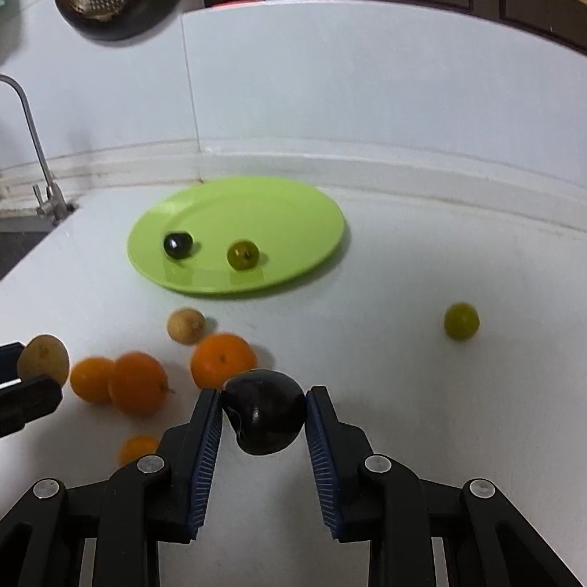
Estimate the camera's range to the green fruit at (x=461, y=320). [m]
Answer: 0.230 m
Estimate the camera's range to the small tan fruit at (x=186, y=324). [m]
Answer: 0.247 m
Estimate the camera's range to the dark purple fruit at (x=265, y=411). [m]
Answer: 0.108 m
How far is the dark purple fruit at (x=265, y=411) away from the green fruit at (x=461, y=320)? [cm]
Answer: 19.0 cm
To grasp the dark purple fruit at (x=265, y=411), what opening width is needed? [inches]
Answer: 1.0 in
